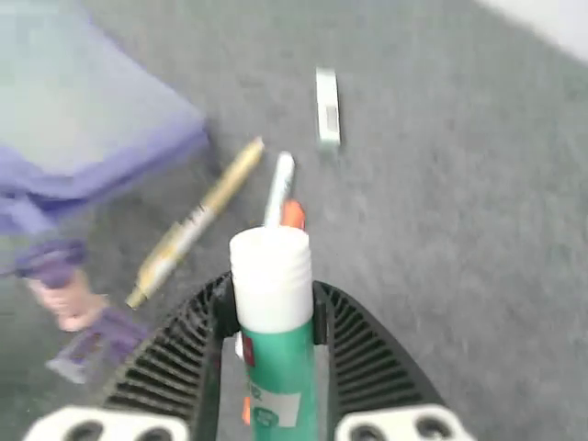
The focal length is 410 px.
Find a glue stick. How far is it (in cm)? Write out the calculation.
Location: (270, 257)
Edge pixels: (243, 336), (312, 332)
Apparent size = sqrt((312 - 243)^2 + (336 - 332)^2) = 69 px
Actual size: about 2.0 cm
Depth = focal length * actual size / apparent size = 410 * 2.0 / 69 = 11.9 cm
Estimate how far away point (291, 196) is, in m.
0.312
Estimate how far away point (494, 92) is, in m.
0.383
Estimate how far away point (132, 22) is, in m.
0.355
